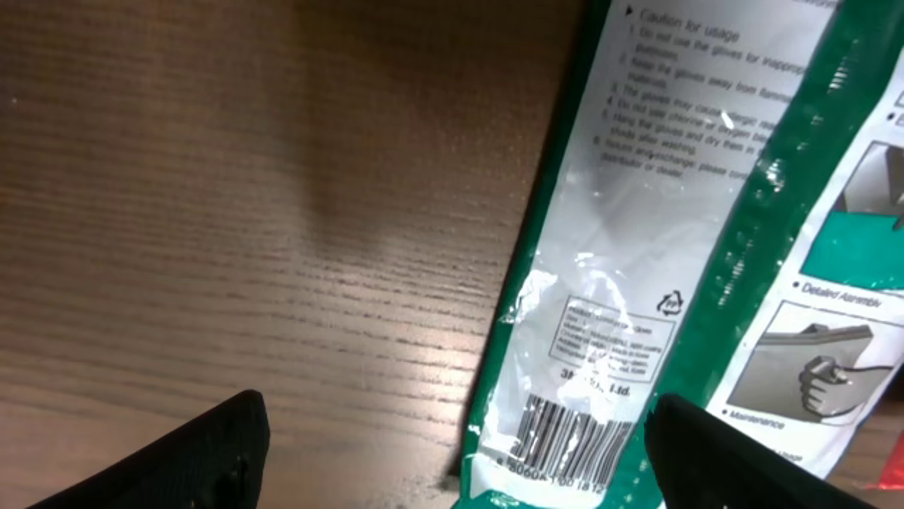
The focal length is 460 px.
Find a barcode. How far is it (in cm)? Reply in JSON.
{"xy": [569, 446], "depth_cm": 15.2}
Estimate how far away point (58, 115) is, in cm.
12.5
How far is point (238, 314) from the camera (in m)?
0.15
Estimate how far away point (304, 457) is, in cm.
16.6
